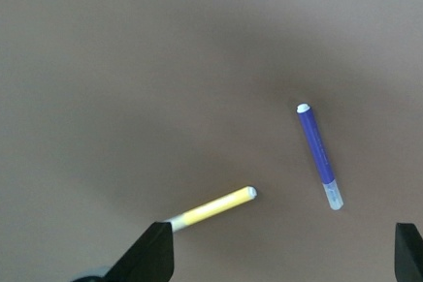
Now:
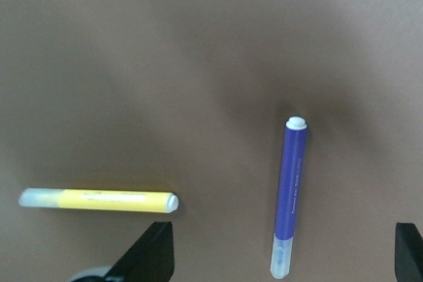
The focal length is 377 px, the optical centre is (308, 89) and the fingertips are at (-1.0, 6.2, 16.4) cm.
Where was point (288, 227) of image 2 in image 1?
[328, 173]
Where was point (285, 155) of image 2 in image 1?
[305, 129]
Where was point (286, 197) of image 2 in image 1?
[318, 155]
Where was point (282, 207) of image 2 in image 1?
[318, 163]
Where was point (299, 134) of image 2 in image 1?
[307, 113]
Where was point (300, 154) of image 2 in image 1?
[313, 126]
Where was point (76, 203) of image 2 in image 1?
[195, 218]
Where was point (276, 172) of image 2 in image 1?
[305, 143]
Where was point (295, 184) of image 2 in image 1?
[319, 145]
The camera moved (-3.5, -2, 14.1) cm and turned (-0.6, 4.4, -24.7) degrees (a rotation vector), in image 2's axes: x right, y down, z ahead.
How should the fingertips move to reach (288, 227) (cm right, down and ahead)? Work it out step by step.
Match in image 1: (328, 173)
Lens distortion: small
With the camera's turn undone = (328, 173) rotated by (0.6, -4.4, 24.7) degrees = (264, 164)
Shift in y = 164 - 227 = -63 px
Pixels from centre = 164 - 89 = 75 px
Depth = (focal length * move down - pixels from centre * move ahead) / shift = (377 * (-2) - 75 * 14.1) / (-63) = (-754 - 1057.5) / (-63) = -1811.5 / (-63) = 28.8 cm
Right of the camera = (x - centre x) * depth / focal length = (288 - 308) * 28.8 / 377 = -1.5 cm
Down from the camera = (y - centre y) * depth / focal length = (227 - 89) * 28.8 / 377 = 10.5 cm
Offset = (right, down, depth) - fingertips = (-1.5, 10.5, 28.8) - (-1.0, 6.2, 16.4) = (-0.5, 4.3, 12.4) cm
Between the fingers? no
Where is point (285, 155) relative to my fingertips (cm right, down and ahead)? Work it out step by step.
Match in image 1: (305, 129)
Lens distortion: small
With the camera's turn undone = (305, 129) rotated by (0.6, -4.4, 24.7) degrees = (261, 114)
Shift in y = 114 - 155 = -41 px
Pixels from centre = 114 - 89 = 25 px
Depth = (focal length * move down - pixels from centre * move ahead) / shift = (377 * (-2) - 25 * 14.1) / (-41) = (-754 - 352.5) / (-41) = -1106.5 / (-41) = 27.0 cm
Right of the camera = (x - centre x) * depth / focal length = (285 - 308) * 27.0 / 377 = -1.6 cm
Down from the camera = (y - centre y) * depth / focal length = (155 - 89) * 27.0 / 377 = 4.7 cm
Offset = (right, down, depth) - fingertips = (-1.6, 4.7, 27.0) - (-1.0, 6.2, 16.4) = (-0.6, -1.5, 10.6) cm
Between the fingers? no
